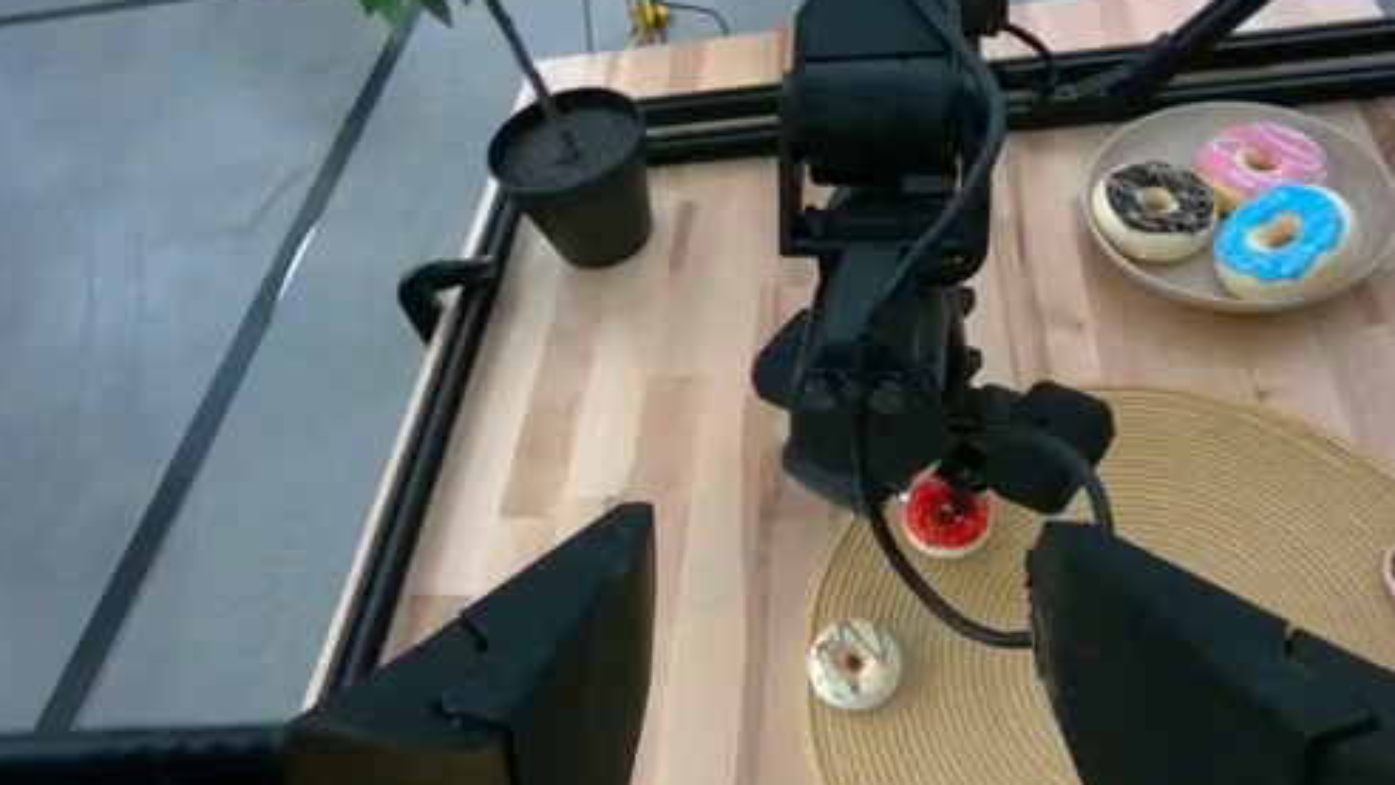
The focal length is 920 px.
For the small blue-iced donut at pixel x=1285, y=242 to come late in a sideways sweep across the picture, which side should the sweep start on, right or left?
Left.
With sorted(objs, key=lambda o: o.x), would the white plate at pixel x=1166, y=137 appear after or before a detection at the image's centre column?
After.
